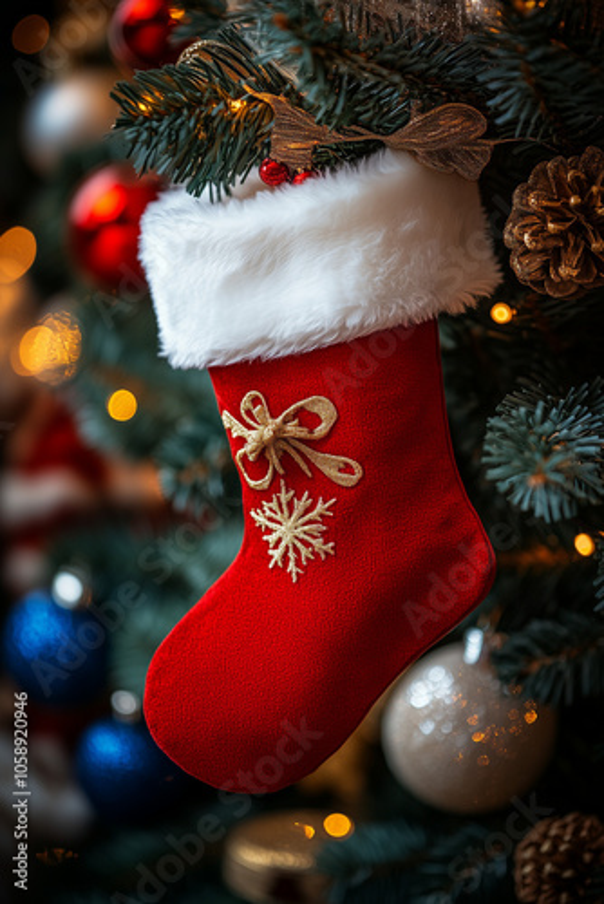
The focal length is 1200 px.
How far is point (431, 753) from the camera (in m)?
0.542
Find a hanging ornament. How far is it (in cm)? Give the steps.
Location: (463, 733)
Edges: (402, 678), (528, 789)
Size in pixels = √((528 - 402)² + (789 - 678)²) = 168 px
True size ≈ 7.6 cm
Depth = focal length · true size / size in pixels = 1200 · 7.6 / 168 = 54.3 cm
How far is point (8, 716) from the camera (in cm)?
73.2
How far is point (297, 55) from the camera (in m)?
0.396
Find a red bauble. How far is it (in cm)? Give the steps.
Location: (111, 225)
Edges: (103, 288), (116, 163)
Size in pixels = √((116 - 103)² + (288 - 163)²) = 126 px
True size ≈ 6.7 cm
Depth = focal length · true size / size in pixels = 1200 · 6.7 / 126 = 63.8 cm
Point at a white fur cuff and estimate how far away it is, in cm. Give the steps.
Location: (311, 259)
Edges: (152, 288), (485, 230)
Size in pixels = √((485 - 152)² + (288 - 230)²) = 338 px
True size ≈ 13.3 cm
Depth = focal length · true size / size in pixels = 1200 · 13.3 / 338 = 47.2 cm
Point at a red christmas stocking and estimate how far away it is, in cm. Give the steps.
Location: (317, 456)
Edges: (279, 787), (344, 174)
Size in pixels = √((344 - 279)² + (787 - 174)²) = 616 px
True size ≈ 25.3 cm
Depth = focal length · true size / size in pixels = 1200 · 25.3 / 616 = 49.3 cm
